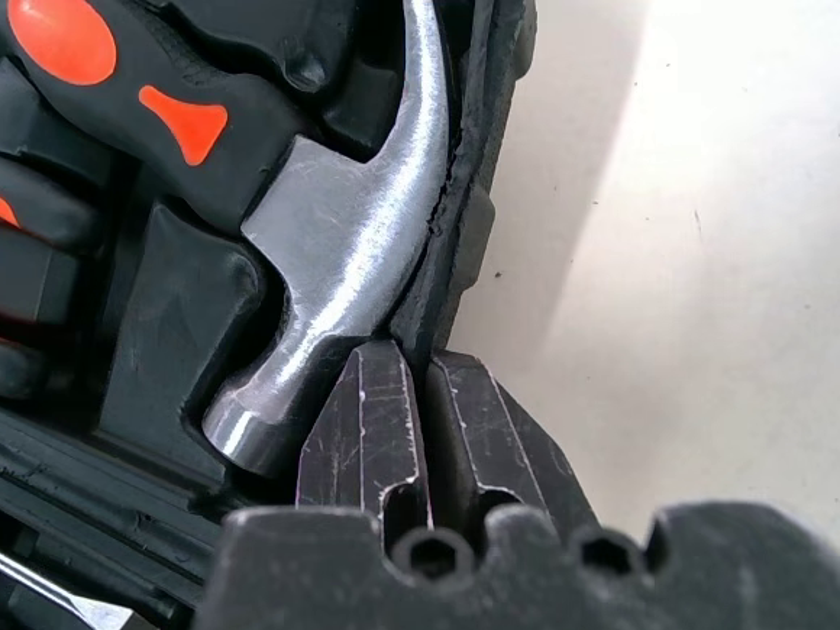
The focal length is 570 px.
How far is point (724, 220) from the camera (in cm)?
12.6
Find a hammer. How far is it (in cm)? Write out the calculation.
Position in the image: (348, 216)
Endpoints: (210, 440), (442, 63)
Size in the image = sqrt((442 - 210)^2 + (440 - 63)^2) = 443 px
Actual size ≈ 7.3 cm
Depth = focal length * actual size / size in the image = 570 * 7.3 / 443 = 9.4 cm
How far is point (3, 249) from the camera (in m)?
0.135
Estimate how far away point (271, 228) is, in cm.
9.8
